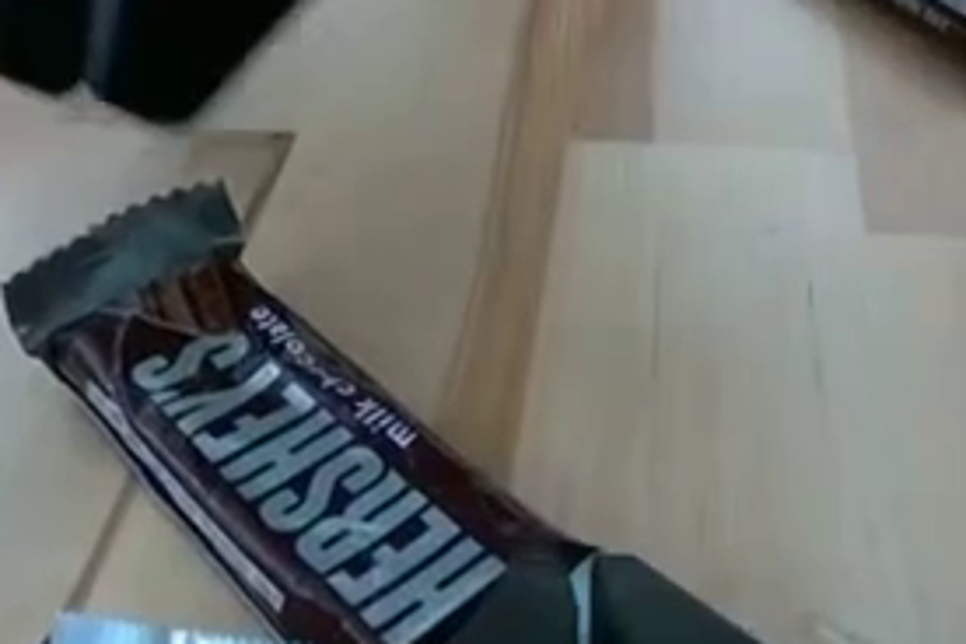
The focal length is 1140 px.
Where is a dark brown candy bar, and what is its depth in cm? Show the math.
Pixel: (348, 519)
Opposite edges: (183, 516), (356, 364)
Apparent size = √((356 - 183)² + (516 - 364)²) = 230 px
True size ≈ 2.6 cm
Distance = focal length × true size / apparent size = 1140 × 2.6 / 230 = 12.9 cm
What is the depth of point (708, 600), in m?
0.119
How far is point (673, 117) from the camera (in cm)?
18.0
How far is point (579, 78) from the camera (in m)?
0.189
